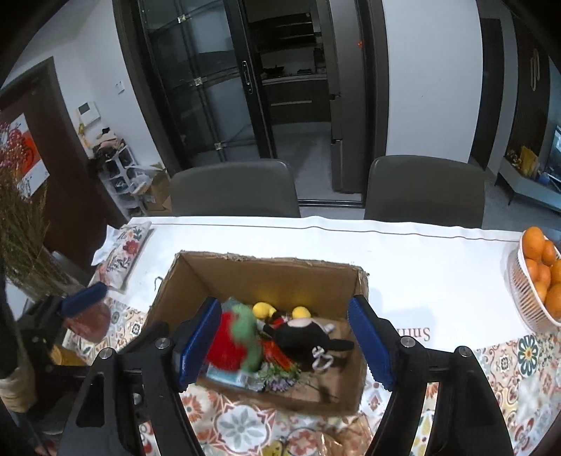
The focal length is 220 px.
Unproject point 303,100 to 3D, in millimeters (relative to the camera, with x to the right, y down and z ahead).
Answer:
(275, -1965, 2543)

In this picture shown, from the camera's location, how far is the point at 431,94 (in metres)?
0.73

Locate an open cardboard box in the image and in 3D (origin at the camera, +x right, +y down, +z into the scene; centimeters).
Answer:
[267,277], at (-2.0, 4.4, 26.2)

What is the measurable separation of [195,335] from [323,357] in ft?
0.61

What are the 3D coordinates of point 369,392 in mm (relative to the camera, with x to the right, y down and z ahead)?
(123, 217, 237)

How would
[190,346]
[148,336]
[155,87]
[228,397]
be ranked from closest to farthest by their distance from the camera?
[190,346]
[148,336]
[228,397]
[155,87]

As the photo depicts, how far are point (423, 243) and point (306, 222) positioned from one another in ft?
0.87

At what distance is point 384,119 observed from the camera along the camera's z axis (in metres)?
0.93

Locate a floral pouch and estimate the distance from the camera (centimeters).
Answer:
[123,256], 44.8 centimeters

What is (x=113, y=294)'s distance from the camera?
1.389 feet

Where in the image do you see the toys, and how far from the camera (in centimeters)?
(227, 349), 21.5 centimeters

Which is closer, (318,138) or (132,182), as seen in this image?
(132,182)

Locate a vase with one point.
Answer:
[89, 321]

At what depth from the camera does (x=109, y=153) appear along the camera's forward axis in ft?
3.74

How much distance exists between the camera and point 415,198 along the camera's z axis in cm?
44.3

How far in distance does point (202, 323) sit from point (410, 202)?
1.682 ft

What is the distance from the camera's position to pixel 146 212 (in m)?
1.61

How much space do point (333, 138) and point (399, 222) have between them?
110.4cm

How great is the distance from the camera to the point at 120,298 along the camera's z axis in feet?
1.36

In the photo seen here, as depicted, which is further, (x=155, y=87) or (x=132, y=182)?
(x=132, y=182)

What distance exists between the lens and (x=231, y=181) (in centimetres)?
51.7
